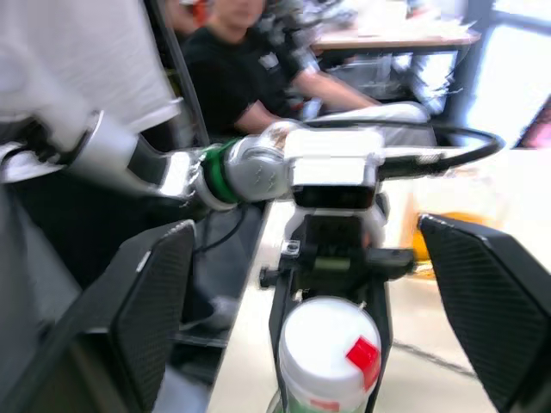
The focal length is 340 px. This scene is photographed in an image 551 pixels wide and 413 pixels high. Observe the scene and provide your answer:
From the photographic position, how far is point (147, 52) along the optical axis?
577 mm

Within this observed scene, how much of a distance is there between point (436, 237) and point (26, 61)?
0.935ft

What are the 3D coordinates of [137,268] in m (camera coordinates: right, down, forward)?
(-0.028, 0.013, 0.068)

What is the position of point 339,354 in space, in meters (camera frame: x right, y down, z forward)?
(0.023, 0.054, 0.120)

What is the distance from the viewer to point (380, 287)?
0.179 m

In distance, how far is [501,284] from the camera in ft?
0.219

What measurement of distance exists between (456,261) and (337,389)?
6.4 cm

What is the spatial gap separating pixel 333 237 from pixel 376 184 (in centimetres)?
3.8

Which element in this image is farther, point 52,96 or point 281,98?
point 281,98

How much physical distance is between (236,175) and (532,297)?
0.255 metres

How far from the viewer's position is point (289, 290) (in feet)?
0.600

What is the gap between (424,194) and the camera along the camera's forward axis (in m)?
0.349

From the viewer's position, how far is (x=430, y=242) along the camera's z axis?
96mm

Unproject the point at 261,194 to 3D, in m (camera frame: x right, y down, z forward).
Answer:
(-0.012, -0.008, 0.306)

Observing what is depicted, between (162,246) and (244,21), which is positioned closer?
(162,246)

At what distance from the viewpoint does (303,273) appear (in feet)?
0.617

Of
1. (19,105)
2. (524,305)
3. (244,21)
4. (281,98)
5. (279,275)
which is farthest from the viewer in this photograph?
(281,98)

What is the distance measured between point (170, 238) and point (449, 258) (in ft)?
0.232

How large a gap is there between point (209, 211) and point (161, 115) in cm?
35.2

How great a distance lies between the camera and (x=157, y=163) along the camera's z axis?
1.133 ft

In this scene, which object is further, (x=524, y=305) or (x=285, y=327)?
(x=285, y=327)

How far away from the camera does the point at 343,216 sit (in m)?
0.193

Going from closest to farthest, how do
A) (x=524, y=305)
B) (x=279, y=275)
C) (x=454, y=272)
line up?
(x=524, y=305)
(x=454, y=272)
(x=279, y=275)
